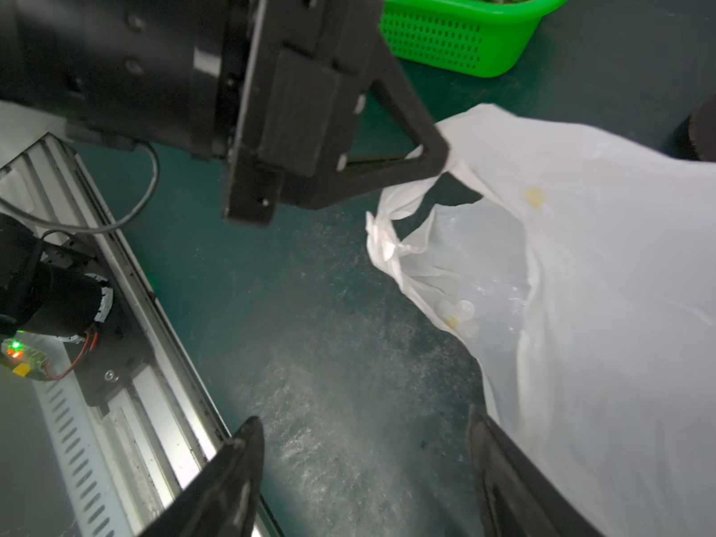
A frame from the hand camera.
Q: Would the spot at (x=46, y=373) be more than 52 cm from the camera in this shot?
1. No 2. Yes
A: 1
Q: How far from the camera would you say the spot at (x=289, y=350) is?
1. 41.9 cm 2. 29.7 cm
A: 2
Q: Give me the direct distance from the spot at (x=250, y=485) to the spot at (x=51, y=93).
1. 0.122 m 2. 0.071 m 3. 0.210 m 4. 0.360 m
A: 1
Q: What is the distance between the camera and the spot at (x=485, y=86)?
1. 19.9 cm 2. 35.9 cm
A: 2
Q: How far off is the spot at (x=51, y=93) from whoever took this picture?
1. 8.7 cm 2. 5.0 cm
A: 1
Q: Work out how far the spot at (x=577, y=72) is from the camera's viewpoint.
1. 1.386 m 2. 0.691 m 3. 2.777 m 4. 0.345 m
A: 4
